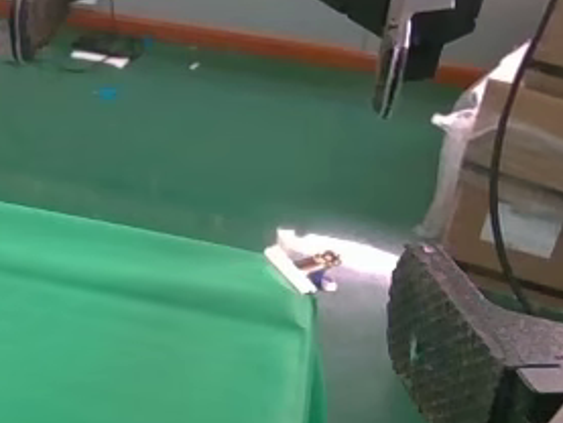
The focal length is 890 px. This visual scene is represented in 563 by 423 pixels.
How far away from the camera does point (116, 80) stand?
2997 millimetres

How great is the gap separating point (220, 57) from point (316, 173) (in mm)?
840

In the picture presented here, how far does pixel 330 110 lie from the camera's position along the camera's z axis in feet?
9.857

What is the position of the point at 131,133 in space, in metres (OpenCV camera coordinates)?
(-0.457, -0.240, 2.691)

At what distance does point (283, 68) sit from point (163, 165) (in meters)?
0.883

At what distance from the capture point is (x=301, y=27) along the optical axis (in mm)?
3285

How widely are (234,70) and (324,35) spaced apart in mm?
347

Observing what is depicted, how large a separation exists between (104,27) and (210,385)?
2855 mm

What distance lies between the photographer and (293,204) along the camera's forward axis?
2.471m

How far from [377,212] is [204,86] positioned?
34.08 inches

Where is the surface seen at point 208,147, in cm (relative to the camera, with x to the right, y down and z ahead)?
(-22.2, -19.1, 267.6)

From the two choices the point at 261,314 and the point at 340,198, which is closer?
the point at 261,314

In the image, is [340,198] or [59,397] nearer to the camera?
[59,397]

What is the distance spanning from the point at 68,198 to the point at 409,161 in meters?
1.032

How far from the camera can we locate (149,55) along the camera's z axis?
3.215 m

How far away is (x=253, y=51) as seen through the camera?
3.353 m

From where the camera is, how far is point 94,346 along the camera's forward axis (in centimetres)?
75.0

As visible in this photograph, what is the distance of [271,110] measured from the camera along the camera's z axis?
294.9 centimetres

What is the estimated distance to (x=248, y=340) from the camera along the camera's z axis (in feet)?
2.606

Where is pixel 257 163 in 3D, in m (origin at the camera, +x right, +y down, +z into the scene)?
(-0.078, -0.139, 2.636)
